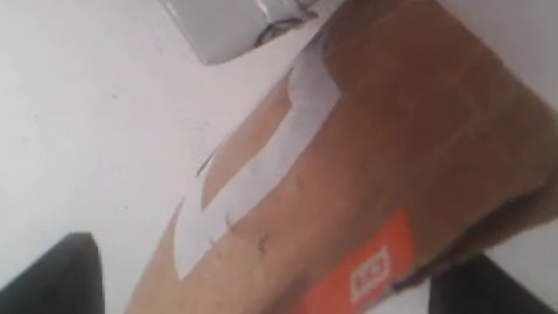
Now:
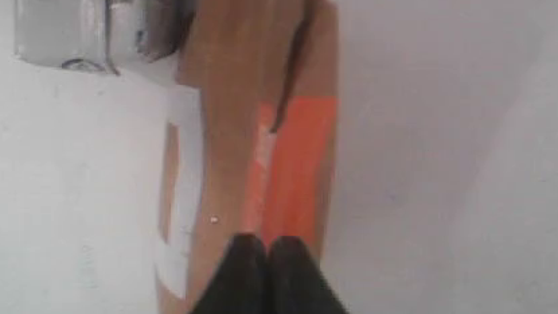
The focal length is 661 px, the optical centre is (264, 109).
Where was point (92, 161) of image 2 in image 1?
[218, 119]
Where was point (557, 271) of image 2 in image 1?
out of view
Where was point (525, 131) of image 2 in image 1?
out of view
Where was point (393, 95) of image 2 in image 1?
out of view
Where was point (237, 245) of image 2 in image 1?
on the gripper
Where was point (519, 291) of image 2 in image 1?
out of view
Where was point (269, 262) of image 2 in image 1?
on the gripper
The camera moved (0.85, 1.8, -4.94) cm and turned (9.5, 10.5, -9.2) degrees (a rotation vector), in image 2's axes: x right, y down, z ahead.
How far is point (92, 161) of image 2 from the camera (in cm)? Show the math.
In image 1: (218, 119)
Lens distortion: small
With the camera's turn undone = (218, 119) rotated by (-9.5, -10.5, 9.2) degrees = (82, 214)
Parallax in y = 214 - 161 = 53 px
Pixels from centre = 214 - 109 = 105 px
Depth = (focal length × move down - pixels from centre × move ahead) / parallax = (661 × 1.8 - 105 × (-4.94)) / 53 = (1189.8 - (-518.7)) / 53 = 1708.5 / 53 = 32.2 cm
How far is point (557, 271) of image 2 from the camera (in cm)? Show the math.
In image 1: out of view, so can't triangulate
Estimated depth ≈ 33.2 cm
